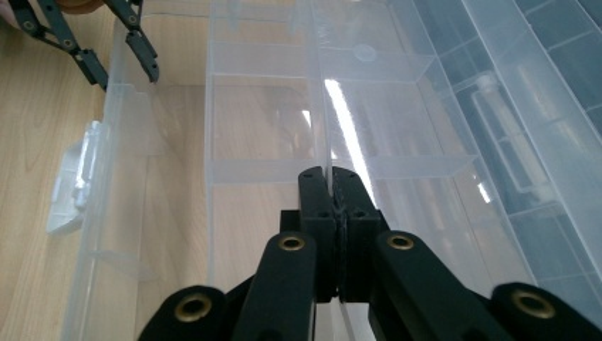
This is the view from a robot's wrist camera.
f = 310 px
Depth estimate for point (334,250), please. About 82 millimeters
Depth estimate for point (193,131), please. About 330 millimeters
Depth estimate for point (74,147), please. About 235 millimeters
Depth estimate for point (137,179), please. About 295 millimeters
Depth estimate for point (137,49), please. About 242 millimeters
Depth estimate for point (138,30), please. About 245 millimeters
